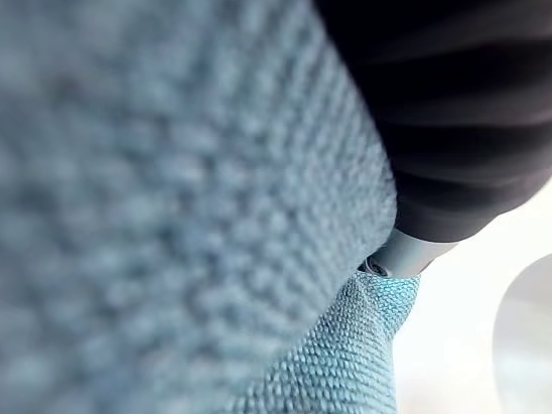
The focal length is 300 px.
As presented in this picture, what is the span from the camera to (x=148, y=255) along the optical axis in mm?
56

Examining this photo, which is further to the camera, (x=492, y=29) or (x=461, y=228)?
(x=461, y=228)

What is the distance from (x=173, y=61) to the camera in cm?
5.4

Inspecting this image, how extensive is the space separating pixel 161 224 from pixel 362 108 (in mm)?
49

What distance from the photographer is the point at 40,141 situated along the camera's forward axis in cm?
5.2

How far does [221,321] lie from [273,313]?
0.013 meters

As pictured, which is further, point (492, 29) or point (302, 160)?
point (302, 160)

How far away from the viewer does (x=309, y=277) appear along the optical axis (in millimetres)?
73

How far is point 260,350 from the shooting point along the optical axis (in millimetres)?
70

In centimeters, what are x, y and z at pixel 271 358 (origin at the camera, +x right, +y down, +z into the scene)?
(-0.1, 3.7, 7.3)

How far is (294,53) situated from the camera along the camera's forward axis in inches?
2.48

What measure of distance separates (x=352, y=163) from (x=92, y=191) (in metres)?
0.058

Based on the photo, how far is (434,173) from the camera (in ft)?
0.211

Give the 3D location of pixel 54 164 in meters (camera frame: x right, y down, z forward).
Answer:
(-0.036, -0.007, 0.053)

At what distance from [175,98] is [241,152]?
15mm

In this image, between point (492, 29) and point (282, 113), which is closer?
point (492, 29)

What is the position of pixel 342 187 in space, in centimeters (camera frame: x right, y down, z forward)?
(1.7, -0.5, 7.8)

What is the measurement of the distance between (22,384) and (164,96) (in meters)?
0.052

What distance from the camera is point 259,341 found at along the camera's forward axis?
2.73 inches

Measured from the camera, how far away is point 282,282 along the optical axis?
0.068 meters

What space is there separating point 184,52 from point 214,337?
2.09 inches
